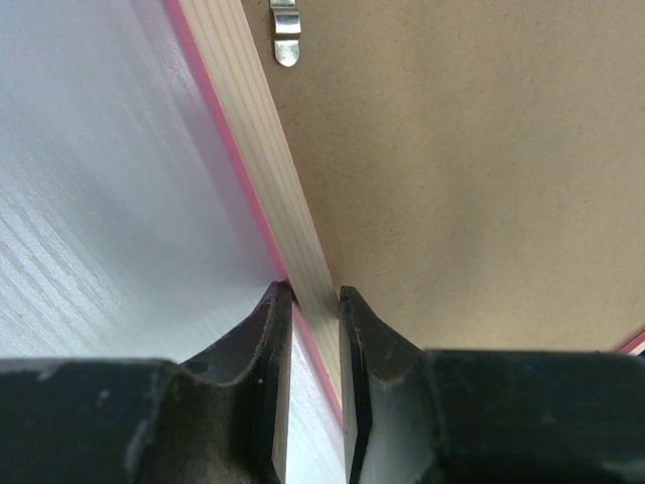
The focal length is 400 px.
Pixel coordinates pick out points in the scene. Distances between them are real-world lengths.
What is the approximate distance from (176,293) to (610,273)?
26.8cm

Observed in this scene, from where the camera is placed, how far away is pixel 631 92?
19.2cm

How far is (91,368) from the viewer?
0.109ft

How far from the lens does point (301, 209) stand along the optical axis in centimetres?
13.5

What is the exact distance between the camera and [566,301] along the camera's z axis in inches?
9.69

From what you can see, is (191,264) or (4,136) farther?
(191,264)

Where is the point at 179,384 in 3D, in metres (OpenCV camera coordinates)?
(-0.012, 0.012, 0.034)

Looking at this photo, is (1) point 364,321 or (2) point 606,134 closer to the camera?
(1) point 364,321

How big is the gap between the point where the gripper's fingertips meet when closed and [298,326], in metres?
0.022

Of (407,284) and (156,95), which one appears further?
(407,284)

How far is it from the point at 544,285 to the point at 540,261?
0.067 ft

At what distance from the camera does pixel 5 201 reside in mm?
104

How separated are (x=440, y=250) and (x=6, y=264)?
0.515 ft

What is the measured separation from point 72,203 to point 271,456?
3.52 inches

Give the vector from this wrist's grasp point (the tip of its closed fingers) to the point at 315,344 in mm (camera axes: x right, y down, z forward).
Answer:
(0, 24, 17)

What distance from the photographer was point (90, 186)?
11.1 cm

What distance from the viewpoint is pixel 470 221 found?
0.583 feet

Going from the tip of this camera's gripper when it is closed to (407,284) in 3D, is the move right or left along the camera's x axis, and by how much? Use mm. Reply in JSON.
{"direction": "right", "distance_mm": 41}

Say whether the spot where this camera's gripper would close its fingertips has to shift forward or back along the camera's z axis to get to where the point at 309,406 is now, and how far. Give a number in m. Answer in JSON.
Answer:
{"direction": "forward", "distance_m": 0.041}

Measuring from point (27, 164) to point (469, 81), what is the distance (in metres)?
0.145

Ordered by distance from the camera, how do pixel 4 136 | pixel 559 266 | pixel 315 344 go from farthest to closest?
1. pixel 559 266
2. pixel 315 344
3. pixel 4 136

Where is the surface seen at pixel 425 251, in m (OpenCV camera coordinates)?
(0.045, 0.003, 0.173)

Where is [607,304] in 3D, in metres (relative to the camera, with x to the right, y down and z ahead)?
(0.197, 0.042, 0.272)

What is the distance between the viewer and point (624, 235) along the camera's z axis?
24.5cm

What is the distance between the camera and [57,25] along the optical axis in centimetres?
9.5

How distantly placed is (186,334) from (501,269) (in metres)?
0.155

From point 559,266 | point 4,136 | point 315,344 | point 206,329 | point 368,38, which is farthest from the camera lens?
point 559,266
